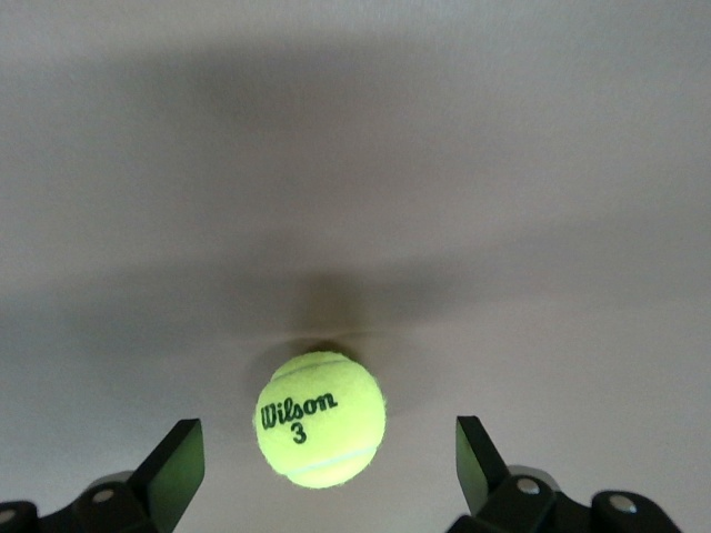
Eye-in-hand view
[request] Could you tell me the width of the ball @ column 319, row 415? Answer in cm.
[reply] 6.5 cm.
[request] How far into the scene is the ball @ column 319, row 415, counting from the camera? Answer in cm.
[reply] 20.6 cm.
